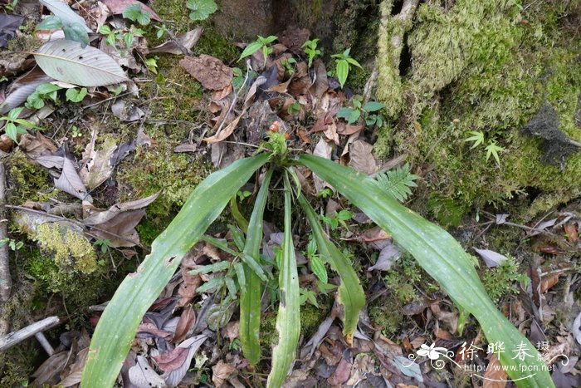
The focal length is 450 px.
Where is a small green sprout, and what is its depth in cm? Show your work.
Pixel: (344, 65)
Edge pixels: (341, 87), (348, 48)
Apparent size = √((348 - 341)² + (87 - 48)²) = 40 px
Physical size ≈ 6.0 cm
Depth = focal length × physical size / apparent size = 450 × 6.0 / 40 = 67.5 cm
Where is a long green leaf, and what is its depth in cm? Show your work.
Pixel: (252, 281)
Edge pixels: (247, 359), (269, 169)
Apparent size = √((269 - 247)² + (359 - 169)²) = 191 px
Physical size ≈ 24.7 cm
Depth = focal length × physical size / apparent size = 450 × 24.7 / 191 = 58.2 cm
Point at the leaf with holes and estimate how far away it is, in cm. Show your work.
Pixel: (78, 64)
Edge pixels: (32, 52), (126, 76)
Apparent size = √((126 - 32)² + (76 - 52)²) = 97 px
Physical size ≈ 13.6 cm
Depth = focal length × physical size / apparent size = 450 × 13.6 / 97 = 63.1 cm
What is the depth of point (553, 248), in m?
0.763
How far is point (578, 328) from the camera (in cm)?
74.5
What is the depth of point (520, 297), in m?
0.751
